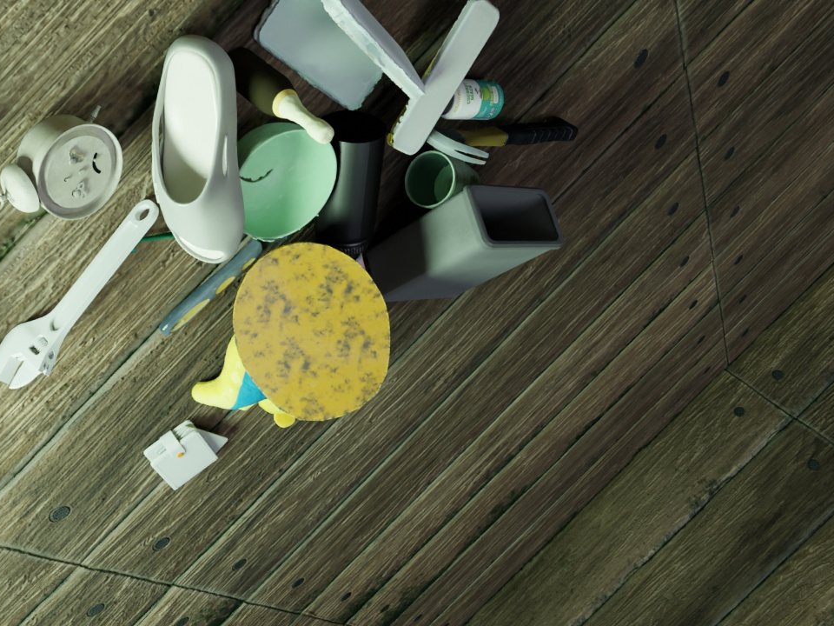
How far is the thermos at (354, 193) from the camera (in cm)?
107.2
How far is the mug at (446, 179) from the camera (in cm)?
118.1
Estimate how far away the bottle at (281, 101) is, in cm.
85.5
